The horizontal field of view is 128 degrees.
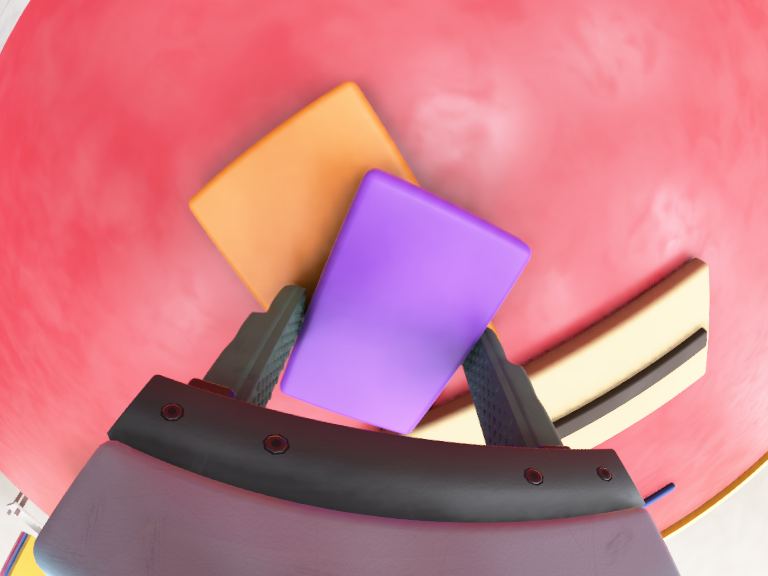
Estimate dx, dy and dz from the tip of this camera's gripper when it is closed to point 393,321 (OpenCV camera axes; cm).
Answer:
(0.2, -0.4, -1.8)

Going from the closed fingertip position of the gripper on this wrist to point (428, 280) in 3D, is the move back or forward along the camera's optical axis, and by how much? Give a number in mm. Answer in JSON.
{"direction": "back", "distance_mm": 26}

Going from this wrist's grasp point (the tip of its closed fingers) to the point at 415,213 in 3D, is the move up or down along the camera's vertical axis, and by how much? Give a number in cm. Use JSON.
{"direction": "up", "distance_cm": 4.2}

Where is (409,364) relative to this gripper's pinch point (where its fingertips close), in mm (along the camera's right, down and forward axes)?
(9, 15, -9)

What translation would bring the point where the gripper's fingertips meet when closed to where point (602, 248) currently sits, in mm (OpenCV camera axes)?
(115, -38, 5)

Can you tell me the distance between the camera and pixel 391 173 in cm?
12.7

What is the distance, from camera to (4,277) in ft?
0.55

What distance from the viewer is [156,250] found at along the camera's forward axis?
0.16 metres

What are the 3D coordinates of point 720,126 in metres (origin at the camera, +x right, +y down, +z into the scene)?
(0.204, -0.098, 0.119)

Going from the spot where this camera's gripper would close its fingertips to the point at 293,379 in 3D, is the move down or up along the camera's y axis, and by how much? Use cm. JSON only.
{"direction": "down", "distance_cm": 2.4}

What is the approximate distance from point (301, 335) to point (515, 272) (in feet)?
0.29

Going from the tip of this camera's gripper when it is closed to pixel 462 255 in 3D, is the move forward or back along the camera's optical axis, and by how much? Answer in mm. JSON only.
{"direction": "back", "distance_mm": 30}

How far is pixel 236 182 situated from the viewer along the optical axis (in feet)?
0.42

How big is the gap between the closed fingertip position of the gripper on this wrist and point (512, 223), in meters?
0.08

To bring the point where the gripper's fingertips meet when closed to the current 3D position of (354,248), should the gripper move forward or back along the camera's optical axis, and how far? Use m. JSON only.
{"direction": "back", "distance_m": 0.031}

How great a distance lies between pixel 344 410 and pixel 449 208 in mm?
103

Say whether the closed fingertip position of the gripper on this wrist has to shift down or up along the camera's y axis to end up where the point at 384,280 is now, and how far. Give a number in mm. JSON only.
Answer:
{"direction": "up", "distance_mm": 20}

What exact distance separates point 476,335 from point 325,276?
6.5cm

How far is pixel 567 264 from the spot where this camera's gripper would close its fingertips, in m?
0.10

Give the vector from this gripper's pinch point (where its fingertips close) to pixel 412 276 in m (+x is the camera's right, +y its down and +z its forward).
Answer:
(0.009, -0.021, -0.026)
